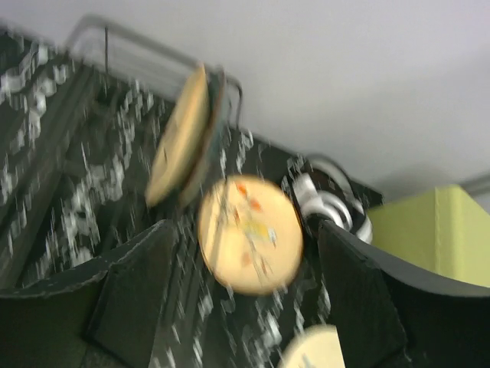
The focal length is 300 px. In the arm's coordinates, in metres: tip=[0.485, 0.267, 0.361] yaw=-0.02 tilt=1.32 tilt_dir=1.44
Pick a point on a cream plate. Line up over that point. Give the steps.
Cream plate: at (254, 256)
Where the gripper would land: (149, 291)
Error right in the picture: about 0.167 m
Error up in the picture: about 0.063 m
Picture right, in the arm's axes = (cos(yaw), sin(yaw)) = (cos(-0.02), sin(-0.02)) = (1.000, -0.020)
Picture up, in the arm's axes = (-sin(yaw), cos(yaw)) = (0.020, 1.000)
Move = error right * picture right + error up * picture up = 0.167 * (1.000, -0.020) + 0.063 * (0.020, 1.000) = (0.168, 0.060) m
New position = tip + move = (0.485, 0.267) + (0.168, 0.060) = (0.653, 0.327) m
Length of the move = sqrt(0.168^2 + 0.060^2) = 0.178 m
Lined up to begin with (within 0.02 m)? 0.178 >= 0.02, so no
